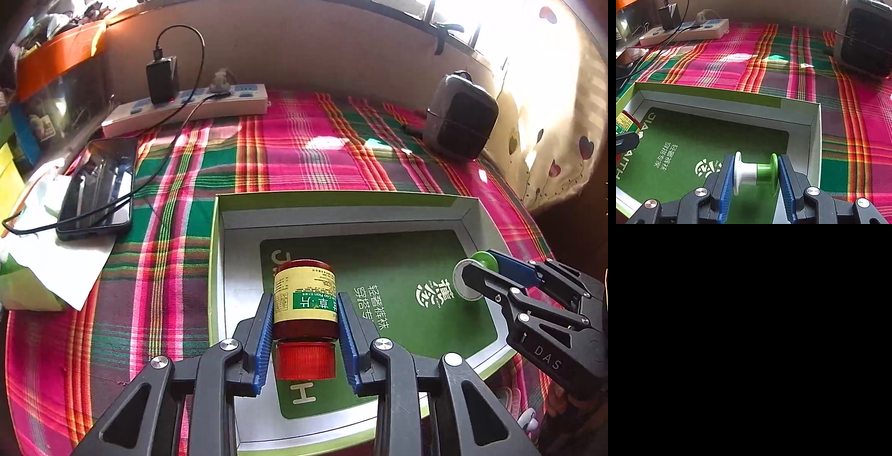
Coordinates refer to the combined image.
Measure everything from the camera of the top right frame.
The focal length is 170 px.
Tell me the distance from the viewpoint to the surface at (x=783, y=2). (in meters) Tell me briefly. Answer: The estimated depth of the surface at (x=783, y=2) from the camera is 0.373 meters.
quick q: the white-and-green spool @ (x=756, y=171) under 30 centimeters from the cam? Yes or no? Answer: yes
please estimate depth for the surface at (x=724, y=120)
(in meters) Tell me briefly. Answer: The distance from the camera to the surface at (x=724, y=120) is 0.185 meters.
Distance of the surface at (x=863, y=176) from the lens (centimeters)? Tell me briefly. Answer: The estimated depth of the surface at (x=863, y=176) from the camera is 13.4 centimeters.
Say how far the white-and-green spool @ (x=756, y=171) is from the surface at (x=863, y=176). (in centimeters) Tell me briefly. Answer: A string stretched from the white-and-green spool @ (x=756, y=171) to the surface at (x=863, y=176) would measure 11.4 centimeters.
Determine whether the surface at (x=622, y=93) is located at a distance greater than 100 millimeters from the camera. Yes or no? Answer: yes
